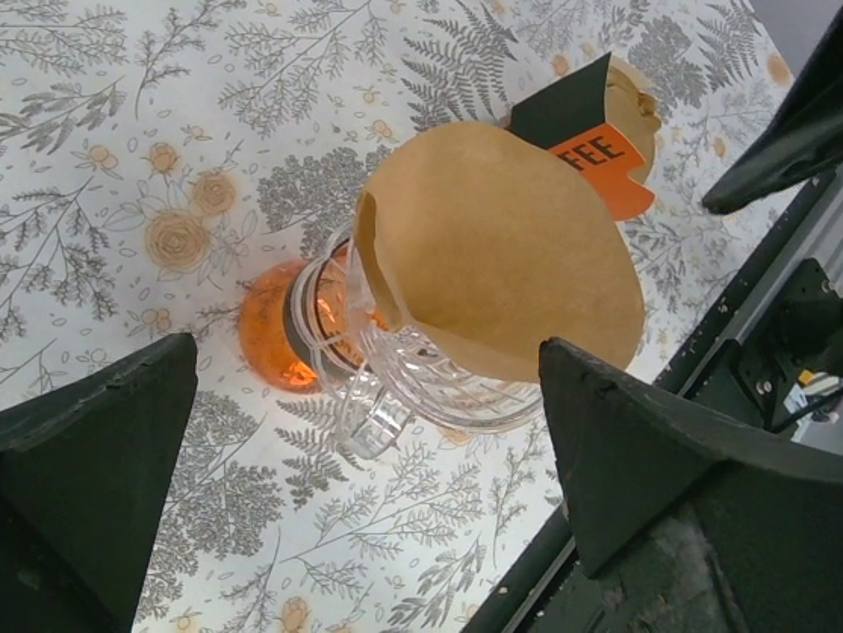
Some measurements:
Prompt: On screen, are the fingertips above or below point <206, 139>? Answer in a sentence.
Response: In the picture, the fingertips are below point <206, 139>.

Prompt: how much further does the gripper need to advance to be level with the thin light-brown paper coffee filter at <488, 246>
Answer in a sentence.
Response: The gripper's remaining advance to be level with the thin light-brown paper coffee filter at <488, 246> is 0.075 metres.

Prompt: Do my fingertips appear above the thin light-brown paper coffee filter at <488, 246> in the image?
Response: No.

